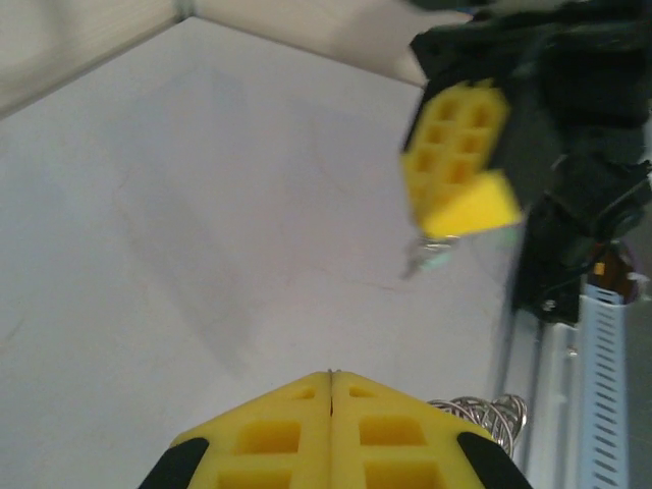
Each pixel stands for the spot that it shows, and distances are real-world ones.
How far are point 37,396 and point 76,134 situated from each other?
37.1 cm

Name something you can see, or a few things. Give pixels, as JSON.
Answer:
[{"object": "small green-headed key", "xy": [426, 253]}]

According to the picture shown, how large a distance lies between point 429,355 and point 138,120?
515 millimetres

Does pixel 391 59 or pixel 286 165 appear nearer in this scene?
pixel 286 165

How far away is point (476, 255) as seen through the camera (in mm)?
479

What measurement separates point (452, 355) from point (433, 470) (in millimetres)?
362

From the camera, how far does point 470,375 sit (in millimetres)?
383

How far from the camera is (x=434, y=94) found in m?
0.186

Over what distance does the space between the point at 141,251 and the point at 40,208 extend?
0.471 ft

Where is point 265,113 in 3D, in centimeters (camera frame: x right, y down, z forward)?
(-9.5, -20.3, 62.3)

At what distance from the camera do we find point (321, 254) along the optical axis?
1.510 ft

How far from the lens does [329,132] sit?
1.991 ft

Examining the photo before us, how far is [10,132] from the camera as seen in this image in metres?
0.546

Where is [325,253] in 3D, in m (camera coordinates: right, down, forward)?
(-0.001, 0.011, 0.462)

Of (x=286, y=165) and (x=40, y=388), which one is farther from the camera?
(x=286, y=165)

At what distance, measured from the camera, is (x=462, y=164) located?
16.6 centimetres

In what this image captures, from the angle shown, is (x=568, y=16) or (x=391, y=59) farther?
(x=391, y=59)

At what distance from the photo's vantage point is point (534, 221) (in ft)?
1.566
